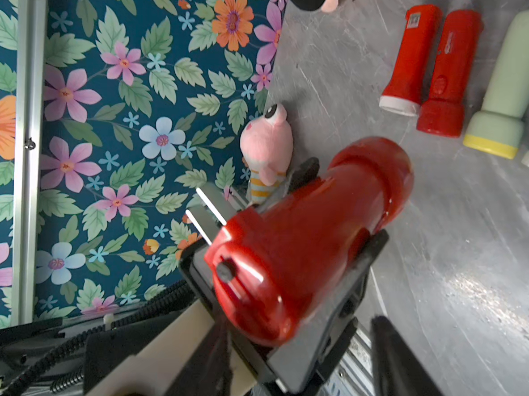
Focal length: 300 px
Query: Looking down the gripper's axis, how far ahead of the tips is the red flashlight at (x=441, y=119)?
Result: ~232 mm
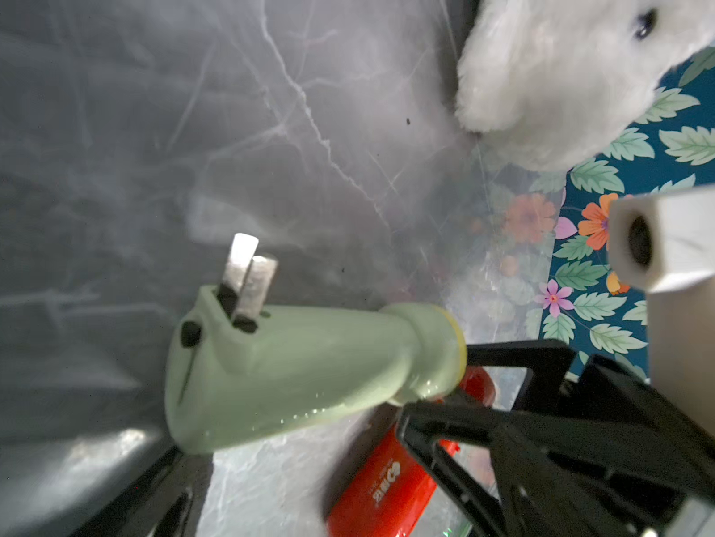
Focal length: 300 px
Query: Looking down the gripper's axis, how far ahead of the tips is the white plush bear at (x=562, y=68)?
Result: ~105 mm
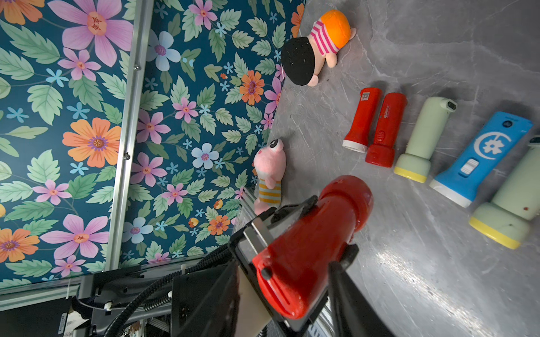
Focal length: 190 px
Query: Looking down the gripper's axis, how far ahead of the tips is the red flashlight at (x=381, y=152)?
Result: ~236 mm
